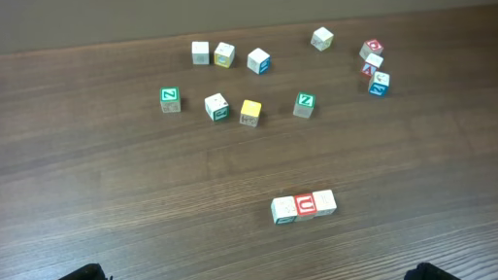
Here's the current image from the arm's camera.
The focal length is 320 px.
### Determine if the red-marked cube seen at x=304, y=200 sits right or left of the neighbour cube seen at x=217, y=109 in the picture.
Right

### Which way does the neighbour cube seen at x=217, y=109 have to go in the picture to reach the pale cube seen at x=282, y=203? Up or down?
Down

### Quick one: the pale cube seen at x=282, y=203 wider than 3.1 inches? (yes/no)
No

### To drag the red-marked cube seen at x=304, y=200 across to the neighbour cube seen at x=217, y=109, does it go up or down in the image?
Up

